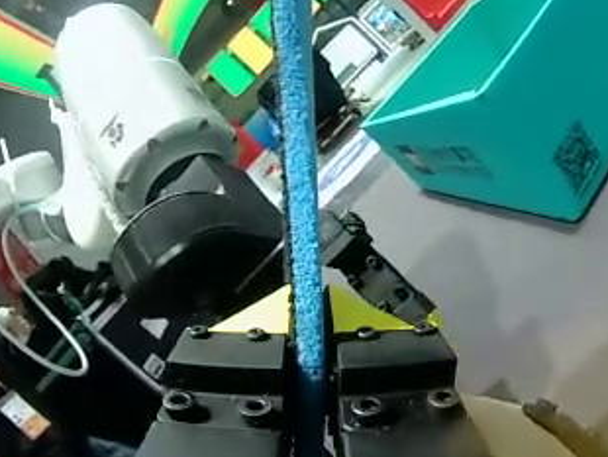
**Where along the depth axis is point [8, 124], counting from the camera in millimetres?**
Around 5811 millimeters.

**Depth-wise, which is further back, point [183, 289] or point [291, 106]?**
Point [183, 289] lies farther out.

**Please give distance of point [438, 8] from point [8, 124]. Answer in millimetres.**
Somewhere around 8026 millimeters.

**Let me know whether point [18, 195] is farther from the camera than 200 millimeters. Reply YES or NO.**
YES

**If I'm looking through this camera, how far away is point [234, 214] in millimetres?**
Roughly 201 millimeters.

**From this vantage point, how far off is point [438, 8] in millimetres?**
Roughly 6431 millimeters from the viewpoint.

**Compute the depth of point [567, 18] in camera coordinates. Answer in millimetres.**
Around 251 millimeters.

